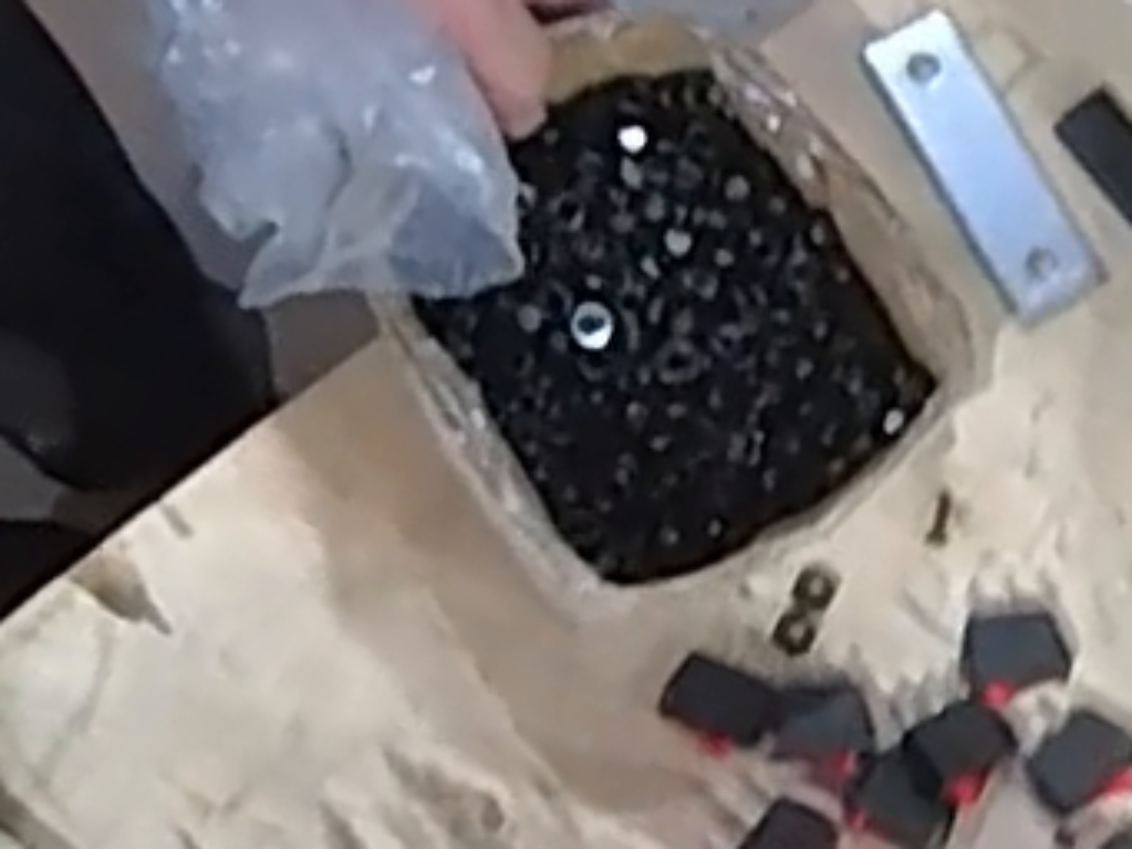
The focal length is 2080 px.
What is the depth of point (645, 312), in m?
0.582
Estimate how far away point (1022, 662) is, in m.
0.632
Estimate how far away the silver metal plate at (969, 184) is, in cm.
67.6
